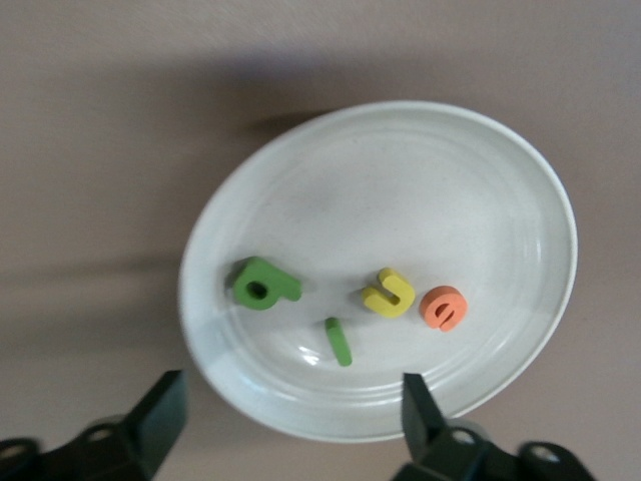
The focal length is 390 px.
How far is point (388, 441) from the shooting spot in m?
0.28

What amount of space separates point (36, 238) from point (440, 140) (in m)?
0.20

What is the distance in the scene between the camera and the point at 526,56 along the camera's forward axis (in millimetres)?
173

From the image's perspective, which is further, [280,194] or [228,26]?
[280,194]

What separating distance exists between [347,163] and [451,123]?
1.92 inches

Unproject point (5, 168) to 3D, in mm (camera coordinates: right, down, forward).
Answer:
(-144, -33, 174)

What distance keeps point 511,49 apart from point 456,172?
0.06 metres

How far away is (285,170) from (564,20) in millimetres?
138

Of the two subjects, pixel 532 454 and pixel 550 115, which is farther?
pixel 550 115

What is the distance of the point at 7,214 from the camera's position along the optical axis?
18.3cm

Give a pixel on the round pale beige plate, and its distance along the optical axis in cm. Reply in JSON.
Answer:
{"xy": [501, 179], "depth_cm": 18.7}

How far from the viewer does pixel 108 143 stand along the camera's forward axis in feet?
0.57

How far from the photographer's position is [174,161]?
0.18 m

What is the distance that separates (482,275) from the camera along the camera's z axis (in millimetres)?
215

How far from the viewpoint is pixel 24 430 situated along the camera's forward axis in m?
0.24

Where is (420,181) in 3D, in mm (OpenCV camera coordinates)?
(47, -29, 190)

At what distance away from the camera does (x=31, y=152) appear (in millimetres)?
172
